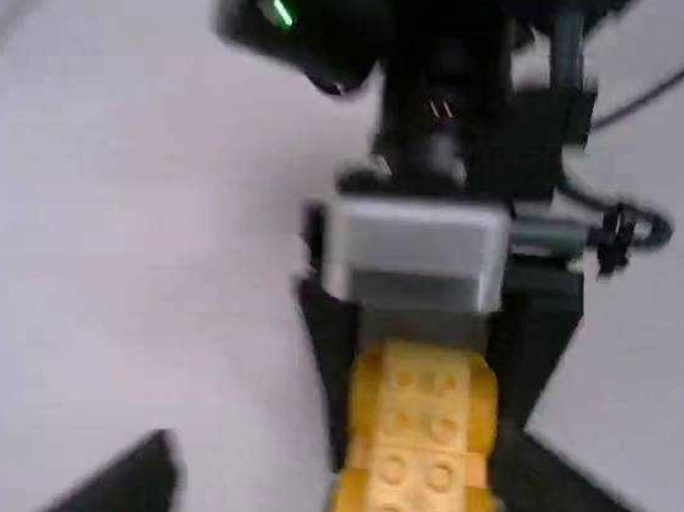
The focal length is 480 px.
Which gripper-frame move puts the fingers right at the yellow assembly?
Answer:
0.027 m right, 0.070 m down and 0.043 m forward
